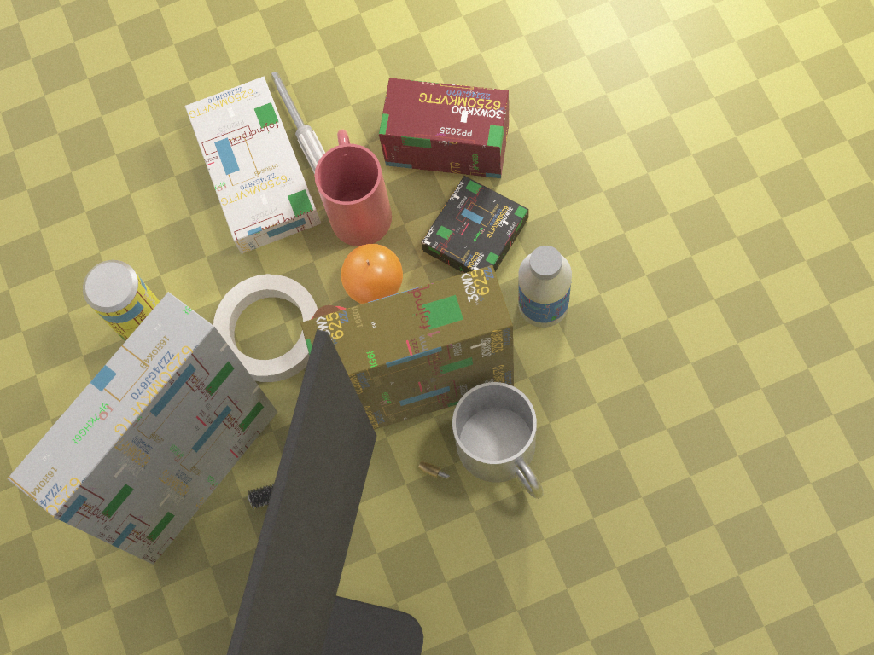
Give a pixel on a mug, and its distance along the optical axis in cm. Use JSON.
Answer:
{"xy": [352, 182], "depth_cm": 131.0}

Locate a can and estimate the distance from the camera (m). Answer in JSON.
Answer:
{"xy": [119, 296], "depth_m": 1.169}

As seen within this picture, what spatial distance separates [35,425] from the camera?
4.183 ft

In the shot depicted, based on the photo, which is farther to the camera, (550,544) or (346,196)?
(346,196)

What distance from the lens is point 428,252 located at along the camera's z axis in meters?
1.301

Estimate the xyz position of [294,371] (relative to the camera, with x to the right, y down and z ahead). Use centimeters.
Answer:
(-14.4, 4.5, 126.5)

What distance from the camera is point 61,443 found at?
977 millimetres

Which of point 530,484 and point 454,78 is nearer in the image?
point 530,484

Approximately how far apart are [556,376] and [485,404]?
8.2 cm

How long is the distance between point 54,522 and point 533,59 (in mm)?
701

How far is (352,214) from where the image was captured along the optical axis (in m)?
1.234

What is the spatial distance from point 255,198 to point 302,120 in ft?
0.371

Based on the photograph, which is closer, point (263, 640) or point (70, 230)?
point (263, 640)

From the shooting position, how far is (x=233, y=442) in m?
1.204

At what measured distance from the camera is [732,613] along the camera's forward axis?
46.20 inches

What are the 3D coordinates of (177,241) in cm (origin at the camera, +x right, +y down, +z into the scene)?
(-27.7, -9.1, 132.9)

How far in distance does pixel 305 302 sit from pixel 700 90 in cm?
48.3

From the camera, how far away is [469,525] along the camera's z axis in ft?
3.986

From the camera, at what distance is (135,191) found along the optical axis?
1351 mm
